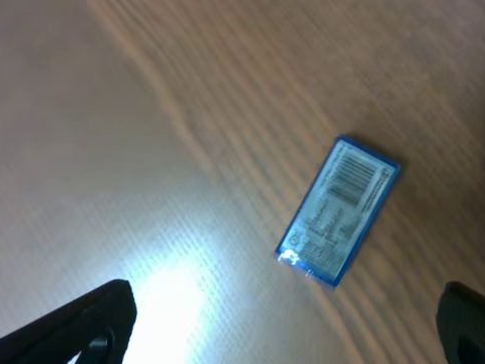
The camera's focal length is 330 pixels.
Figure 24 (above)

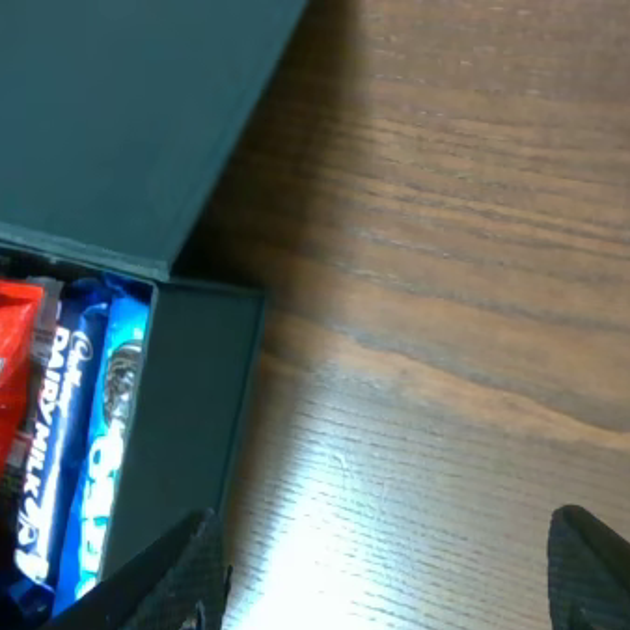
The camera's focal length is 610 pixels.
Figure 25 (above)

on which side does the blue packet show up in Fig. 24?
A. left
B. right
B.
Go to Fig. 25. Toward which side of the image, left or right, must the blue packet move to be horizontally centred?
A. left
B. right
B.
